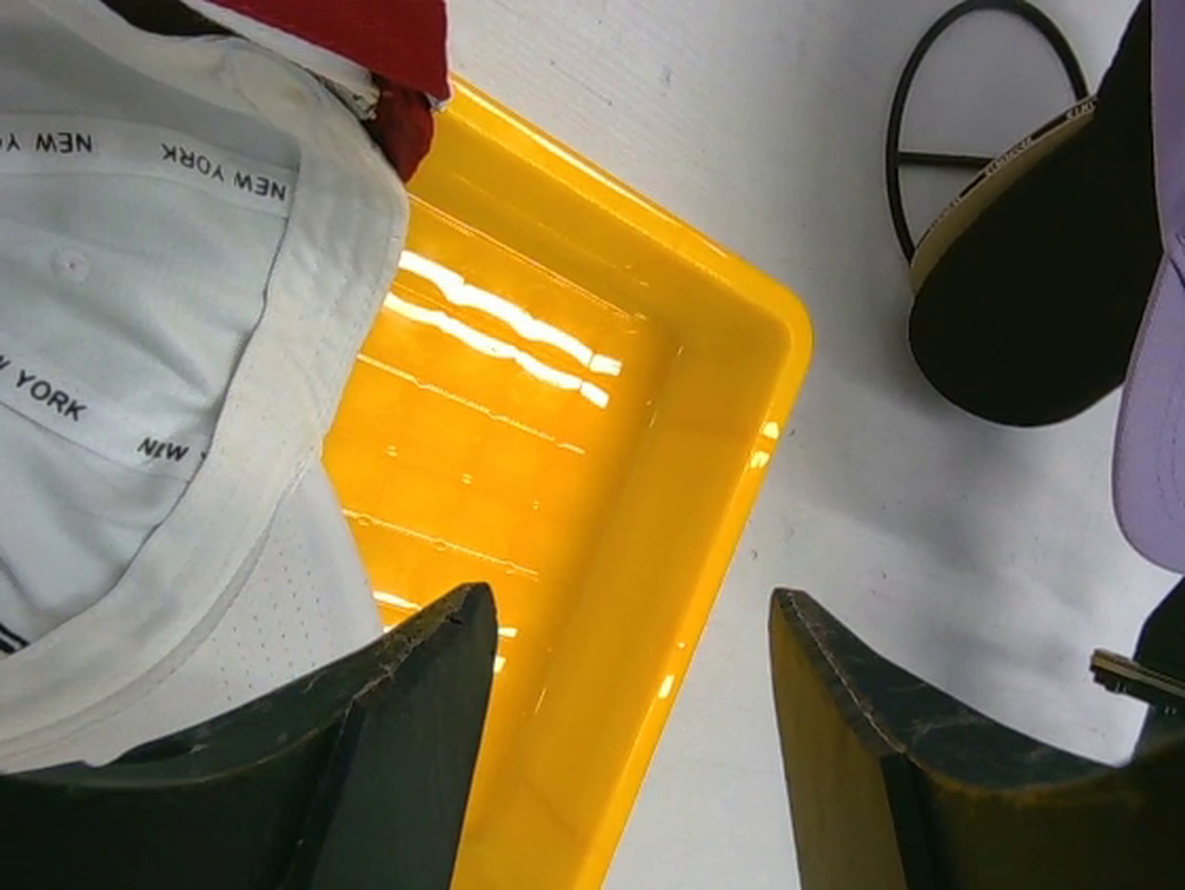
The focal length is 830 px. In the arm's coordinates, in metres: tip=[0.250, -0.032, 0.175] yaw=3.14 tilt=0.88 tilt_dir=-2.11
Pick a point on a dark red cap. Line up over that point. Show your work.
Dark red cap: at (359, 43)
Going straight down, the gripper lands at: (400, 499)
Gap right in the picture ≈ -0.036 m
Gap up in the picture ≈ 0.097 m
Picture right, in the arm's axes = (cos(yaw), sin(yaw)) = (cos(3.14), sin(3.14)) = (-1.000, 0.002)
Picture up, in the arm's axes = (-sin(yaw), cos(yaw)) = (-0.002, -1.000)
Move = gap right * picture right + gap up * picture up = -0.036 * (-1.000, 0.002) + 0.097 * (-0.002, -1.000) = (0.036, -0.097) m
New position = tip + move = (0.250, -0.032) + (0.036, -0.097) = (0.286, -0.129) m
Length of the move = sqrt(0.036^2 + (-0.097)^2) = 0.103 m
Already lined up (within 0.02 m)? 0.103 >= 0.02, so no
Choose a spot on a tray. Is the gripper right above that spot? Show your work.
Tray: at (633, 528)
Going straight down, the gripper lands at: (400, 499)
Gap right in the picture ≈ 0.081 m
Gap up in the picture ≈ -0.015 m
Picture right, in the arm's axes = (cos(yaw), sin(yaw)) = (cos(3.14), sin(3.14)) = (-1.000, 0.002)
Picture up, in the arm's axes = (-sin(yaw), cos(yaw)) = (-0.002, -1.000)
Move = gap right * picture right + gap up * picture up = 0.081 * (-1.000, 0.002) + (-0.015) * (-0.002, -1.000) = (-0.081, 0.015) m
New position = tip + move = (0.250, -0.032) + (-0.081, 0.015) = (0.169, -0.017) m
Length of the move = sqrt((-0.081)^2 + 0.015^2) = 0.082 m
Lined up (within 0.02 m)? 0.082 >= 0.02, so no
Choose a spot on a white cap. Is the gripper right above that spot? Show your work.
White cap: at (148, 359)
Going straight down, the gripper lands at: (400, 499)
Gap right in the picture ≈ -0.071 m
Gap up in the picture ≈ 0.046 m
Picture right, in the arm's axes = (cos(yaw), sin(yaw)) = (cos(3.14), sin(3.14)) = (-1.000, 0.002)
Picture up, in the arm's axes = (-sin(yaw), cos(yaw)) = (-0.002, -1.000)
Move = gap right * picture right + gap up * picture up = -0.071 * (-1.000, 0.002) + 0.046 * (-0.002, -1.000) = (0.071, -0.046) m
New position = tip + move = (0.250, -0.032) + (0.071, -0.046) = (0.321, -0.078) m
Length of the move = sqrt(0.071^2 + (-0.046)^2) = 0.085 m
Lined up (within 0.02 m)? 0.085 >= 0.02, so no
